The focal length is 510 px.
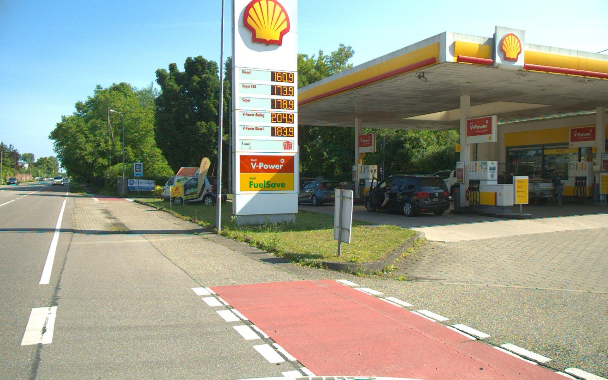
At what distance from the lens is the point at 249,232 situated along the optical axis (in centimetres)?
1414

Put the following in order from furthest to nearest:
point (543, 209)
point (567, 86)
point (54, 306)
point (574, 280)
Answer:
point (543, 209) > point (567, 86) > point (574, 280) > point (54, 306)

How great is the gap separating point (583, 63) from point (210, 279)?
15.6 metres

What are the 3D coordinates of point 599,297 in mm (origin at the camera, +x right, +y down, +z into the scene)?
(4240, 1532, 7453)

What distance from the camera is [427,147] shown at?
1754 inches

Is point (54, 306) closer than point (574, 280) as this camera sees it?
Yes

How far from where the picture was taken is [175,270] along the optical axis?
29.2ft

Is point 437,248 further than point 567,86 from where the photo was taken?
No

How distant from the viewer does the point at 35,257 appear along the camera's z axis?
32.2 feet

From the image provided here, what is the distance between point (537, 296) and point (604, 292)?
125 cm

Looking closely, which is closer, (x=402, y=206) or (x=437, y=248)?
(x=437, y=248)

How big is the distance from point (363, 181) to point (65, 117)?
4289 centimetres

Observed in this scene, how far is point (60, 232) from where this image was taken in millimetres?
14820

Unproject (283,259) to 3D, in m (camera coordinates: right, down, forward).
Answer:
(-0.50, 1.38, 10.19)

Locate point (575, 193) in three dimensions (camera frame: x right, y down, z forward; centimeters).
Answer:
(1388, 31, 2663)

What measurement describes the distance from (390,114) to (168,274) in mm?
21664

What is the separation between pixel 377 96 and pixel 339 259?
13.3 meters

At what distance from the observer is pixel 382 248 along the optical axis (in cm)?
1139

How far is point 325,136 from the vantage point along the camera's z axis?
161ft

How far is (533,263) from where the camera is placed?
34.5 feet

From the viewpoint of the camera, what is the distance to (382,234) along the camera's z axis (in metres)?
13.8

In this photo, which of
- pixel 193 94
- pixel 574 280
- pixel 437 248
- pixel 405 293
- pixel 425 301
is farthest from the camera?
pixel 193 94

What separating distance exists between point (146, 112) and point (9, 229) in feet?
155
